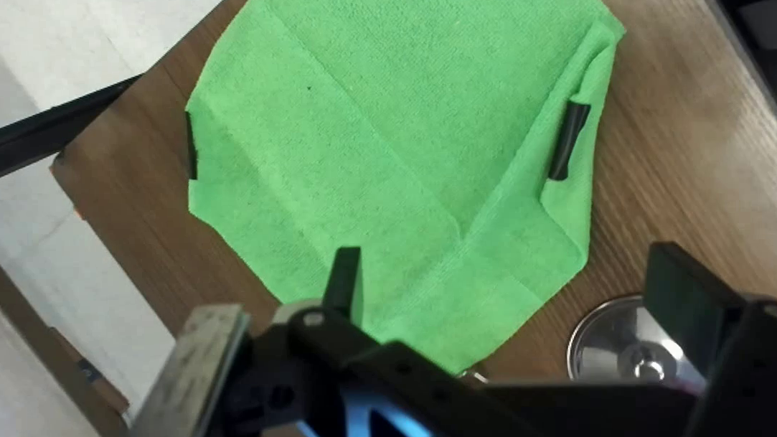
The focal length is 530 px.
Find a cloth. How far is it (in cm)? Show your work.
Location: (403, 59)
Edges: (186, 108), (592, 174)
Apparent size = √((592 - 186)² + (174 - 108)²) = 411 px
Real size ≈ 27.8 cm
Depth = focal length × real size / apparent size = 530 × 27.8 / 411 = 35.8 cm
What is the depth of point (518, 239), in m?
0.344
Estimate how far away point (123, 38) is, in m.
1.118
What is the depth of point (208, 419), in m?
0.084
